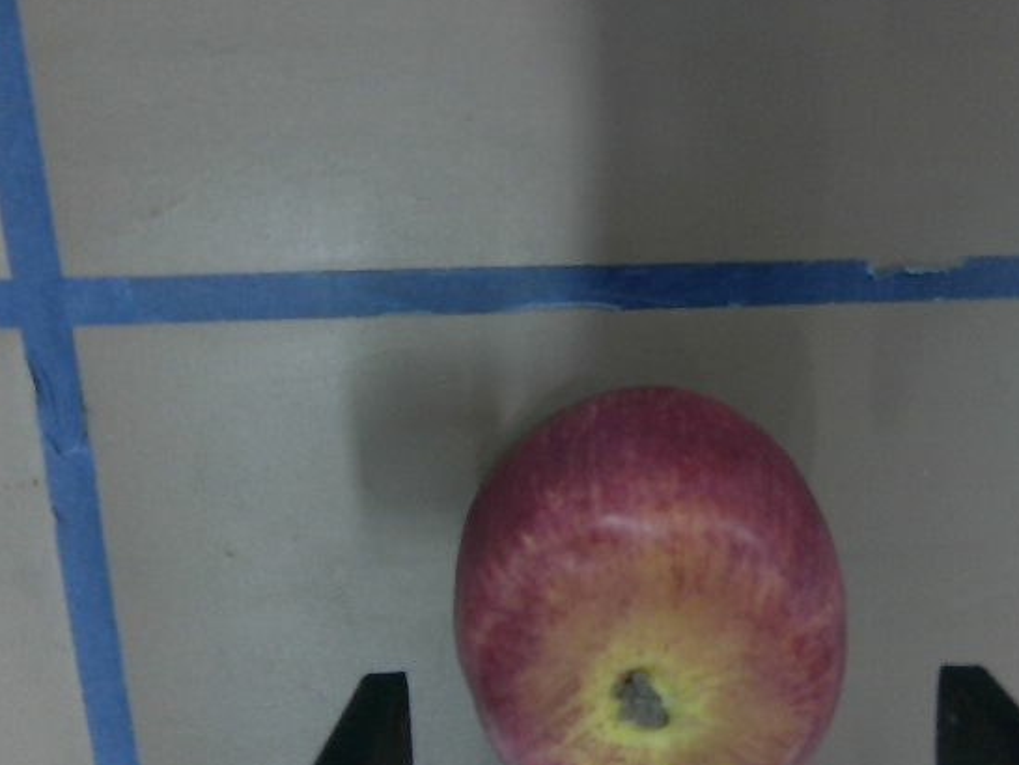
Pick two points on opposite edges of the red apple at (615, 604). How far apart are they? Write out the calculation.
Physical span ≈ 6.8 cm
Edge pixels: (456, 604), (842, 604)
Apparent span = 842 - 456 = 386 px
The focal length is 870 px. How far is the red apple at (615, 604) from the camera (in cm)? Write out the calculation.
Distance = focal length · physical span / apparent span = 870 · 6.8 / 386 = 15.3 cm
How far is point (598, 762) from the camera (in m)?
0.15
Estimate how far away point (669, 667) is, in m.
0.14
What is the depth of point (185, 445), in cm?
18.5
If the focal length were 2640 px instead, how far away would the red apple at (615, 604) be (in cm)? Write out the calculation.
Distance = focal length · physical span / apparent span = 2640 · 6.8 / 386 = 46.5 cm
